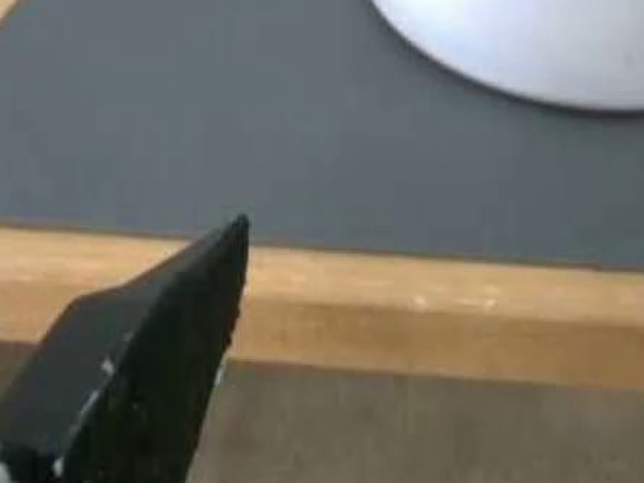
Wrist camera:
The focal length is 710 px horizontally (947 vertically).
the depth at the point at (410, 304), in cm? 19.4cm
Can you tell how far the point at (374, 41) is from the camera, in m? 0.266m
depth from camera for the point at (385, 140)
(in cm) 23.1cm
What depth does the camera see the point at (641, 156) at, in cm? 21.5cm
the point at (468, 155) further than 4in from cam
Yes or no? yes
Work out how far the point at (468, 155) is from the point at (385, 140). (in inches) 1.1in
